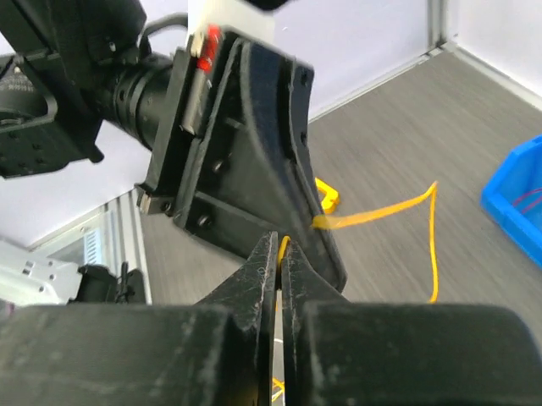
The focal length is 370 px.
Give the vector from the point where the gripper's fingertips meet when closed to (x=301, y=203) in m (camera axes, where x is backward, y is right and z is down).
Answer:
(-0.023, 0.011, -0.017)

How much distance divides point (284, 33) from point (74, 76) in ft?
1.77

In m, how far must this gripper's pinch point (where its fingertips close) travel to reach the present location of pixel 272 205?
0.03

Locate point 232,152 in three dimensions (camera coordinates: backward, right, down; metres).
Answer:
(-0.182, -0.019, -0.025)

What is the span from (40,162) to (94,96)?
6.4cm

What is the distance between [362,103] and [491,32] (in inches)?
9.87

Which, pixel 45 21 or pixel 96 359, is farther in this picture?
pixel 45 21

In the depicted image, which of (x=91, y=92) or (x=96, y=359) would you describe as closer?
(x=96, y=359)

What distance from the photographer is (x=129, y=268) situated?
0.68 metres

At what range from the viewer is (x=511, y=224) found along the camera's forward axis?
436mm

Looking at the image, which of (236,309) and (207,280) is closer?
(236,309)

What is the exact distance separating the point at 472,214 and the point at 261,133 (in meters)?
0.45

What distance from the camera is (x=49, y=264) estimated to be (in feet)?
1.54

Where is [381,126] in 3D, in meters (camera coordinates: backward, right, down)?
(-0.660, 0.202, -0.140)

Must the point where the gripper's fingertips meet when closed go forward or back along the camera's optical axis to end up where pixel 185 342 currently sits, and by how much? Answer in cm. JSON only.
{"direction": "back", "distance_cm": 11.7}

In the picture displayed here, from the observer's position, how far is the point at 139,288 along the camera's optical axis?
63.5 cm

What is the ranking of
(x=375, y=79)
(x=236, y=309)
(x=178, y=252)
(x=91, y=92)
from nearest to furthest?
(x=236, y=309)
(x=91, y=92)
(x=178, y=252)
(x=375, y=79)

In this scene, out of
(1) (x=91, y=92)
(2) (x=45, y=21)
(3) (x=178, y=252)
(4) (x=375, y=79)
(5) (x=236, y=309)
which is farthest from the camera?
(4) (x=375, y=79)

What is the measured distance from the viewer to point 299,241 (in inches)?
6.59

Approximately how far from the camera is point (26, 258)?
45.2 centimetres

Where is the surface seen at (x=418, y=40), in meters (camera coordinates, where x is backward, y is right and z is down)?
(-0.770, 0.318, -0.350)

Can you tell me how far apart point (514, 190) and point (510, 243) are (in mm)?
69

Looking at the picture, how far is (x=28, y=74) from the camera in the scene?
0.702ft

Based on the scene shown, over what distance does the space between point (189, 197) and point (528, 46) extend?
645mm

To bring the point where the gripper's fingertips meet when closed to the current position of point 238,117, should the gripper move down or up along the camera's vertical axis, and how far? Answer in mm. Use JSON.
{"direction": "up", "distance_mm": 58}

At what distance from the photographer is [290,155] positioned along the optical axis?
18.0cm

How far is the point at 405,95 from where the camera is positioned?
68.5 cm
